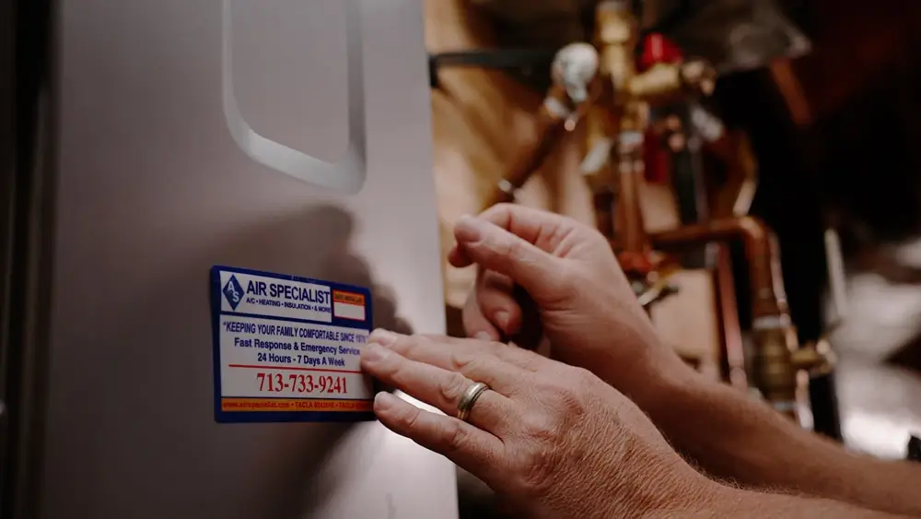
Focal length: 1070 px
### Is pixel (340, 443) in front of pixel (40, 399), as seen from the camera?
No

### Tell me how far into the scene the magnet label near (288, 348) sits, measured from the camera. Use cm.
51.6 cm

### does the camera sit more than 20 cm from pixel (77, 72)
Yes

